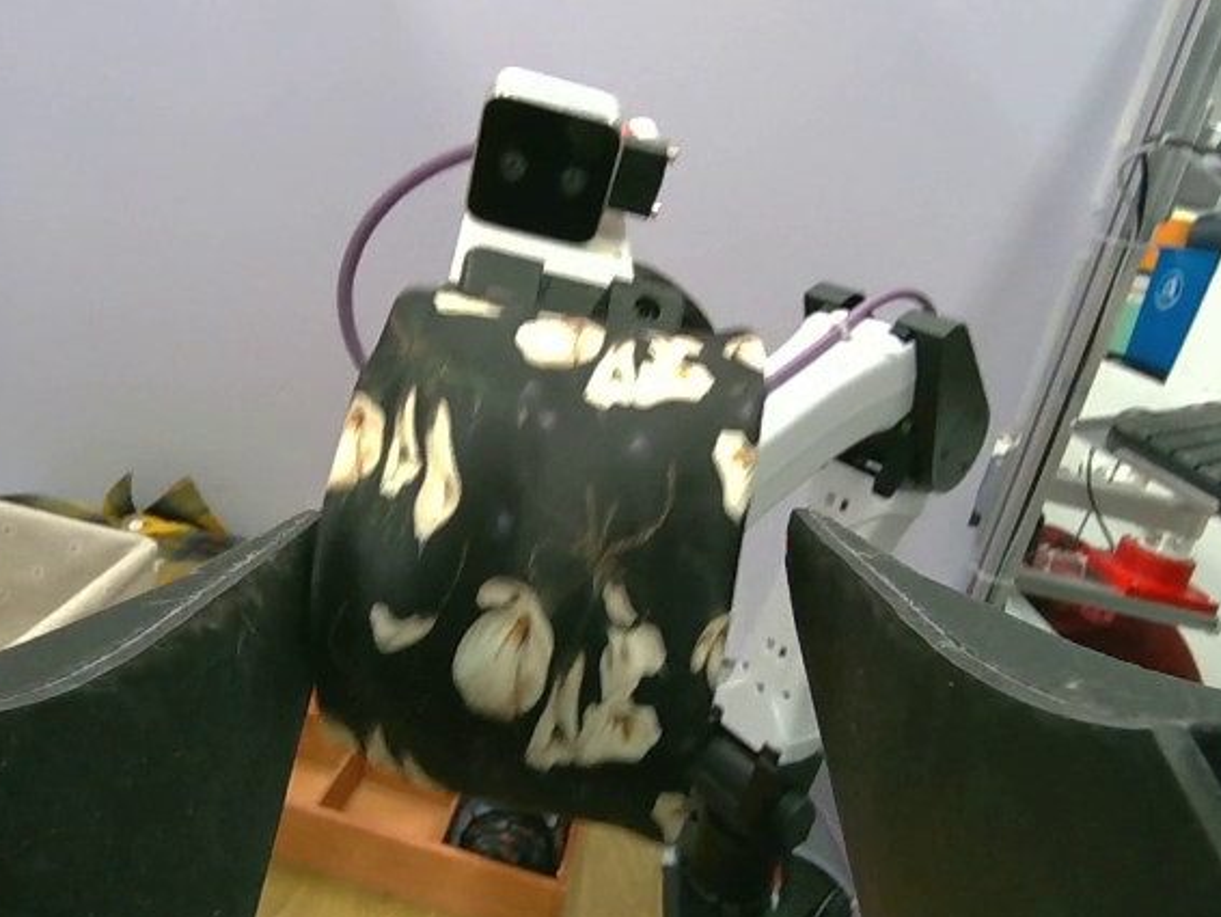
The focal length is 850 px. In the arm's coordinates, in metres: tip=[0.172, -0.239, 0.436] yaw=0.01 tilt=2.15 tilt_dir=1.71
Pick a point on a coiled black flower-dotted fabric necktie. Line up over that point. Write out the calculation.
Coiled black flower-dotted fabric necktie: at (536, 503)
Where the gripper would land: (556, 528)
Offset right in the image ≈ -0.004 m
Offset up in the image ≈ -0.024 m, ignoring height (the point only appears above the landing spot because of the viewpoint)
Image right, in the arm's axes = (cos(yaw), sin(yaw)) = (cos(0.01), sin(0.01)) = (1.000, 0.010)
Image up, in the arm's axes = (-sin(yaw), cos(yaw)) = (-0.010, 1.000)
Move = offset right × image right + offset up × image up = -0.004 × (1.000, 0.010) + (-0.024) × (-0.010, 1.000) = (-0.004, -0.024) m
New position = tip + move = (0.172, -0.239) + (-0.004, -0.024) = (0.168, -0.263) m
Distance to move = √((-0.004)² + (-0.024)²) = 0.024 m
Lined up before moving (within 0.02 m)? 0.024 ≥ 0.02, so no
